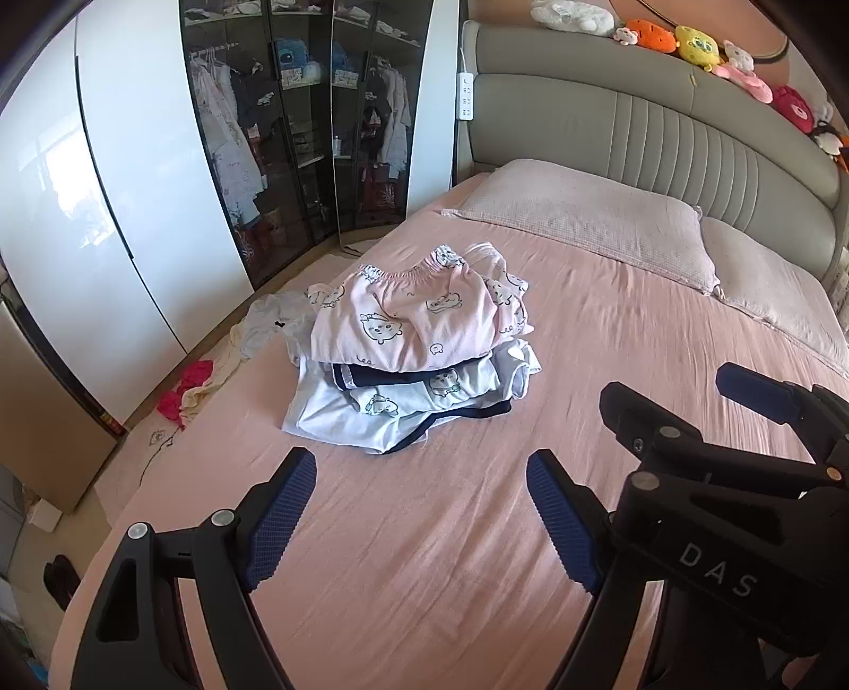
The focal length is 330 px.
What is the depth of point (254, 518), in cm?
7.5
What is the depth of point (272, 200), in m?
1.22
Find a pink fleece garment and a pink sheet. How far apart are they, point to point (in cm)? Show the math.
Pink fleece garment: at (434, 315), depth ≈ 31.5 cm
Pink sheet: at (419, 571), depth ≈ 26.0 cm
Offset in the image plane ≈ 24.0 cm
Depth offset = 31.5 − 26.0 = 5.5 cm
Straight-line distance = √(offset in the image plane² + depth offset²) = √(24.0² + 5.5²) = 24.6 cm
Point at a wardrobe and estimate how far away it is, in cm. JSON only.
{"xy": [181, 147], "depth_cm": 71.5}
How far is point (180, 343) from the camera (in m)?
1.03
